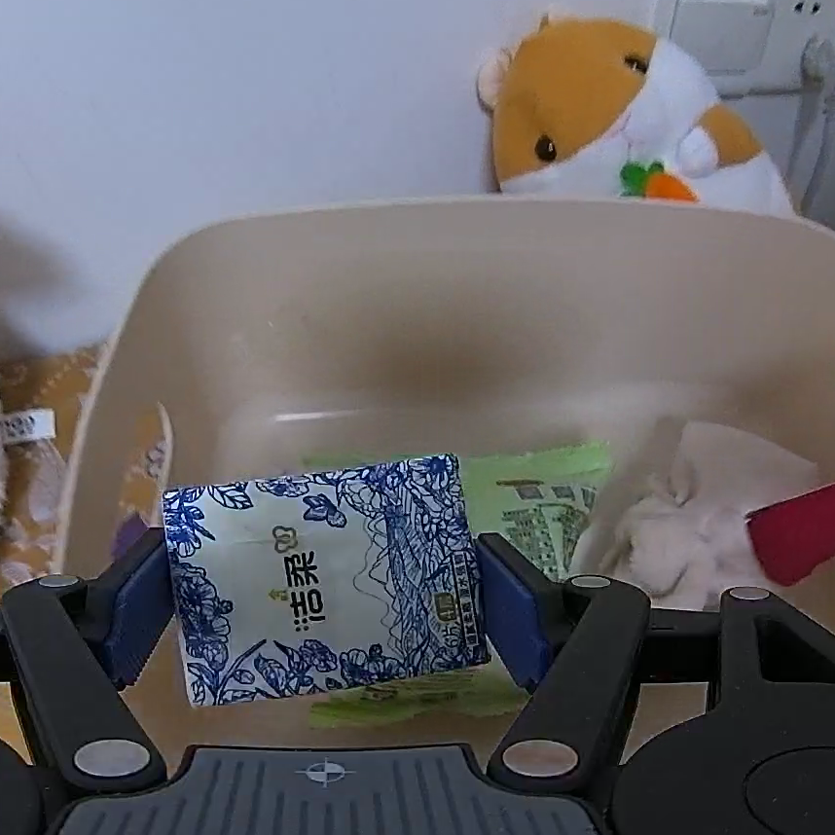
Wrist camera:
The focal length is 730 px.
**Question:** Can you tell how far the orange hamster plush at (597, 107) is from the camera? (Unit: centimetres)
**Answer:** 27.5 centimetres.

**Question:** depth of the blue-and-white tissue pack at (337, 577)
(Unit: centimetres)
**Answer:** 13.4 centimetres.

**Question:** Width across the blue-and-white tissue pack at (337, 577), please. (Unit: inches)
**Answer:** 2.3 inches.

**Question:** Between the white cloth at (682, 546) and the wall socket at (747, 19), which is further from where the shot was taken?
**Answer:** The wall socket.

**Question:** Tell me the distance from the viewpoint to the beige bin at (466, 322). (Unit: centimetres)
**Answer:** 30.7 centimetres.

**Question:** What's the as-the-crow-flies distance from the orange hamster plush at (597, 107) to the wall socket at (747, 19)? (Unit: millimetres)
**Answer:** 162 millimetres.

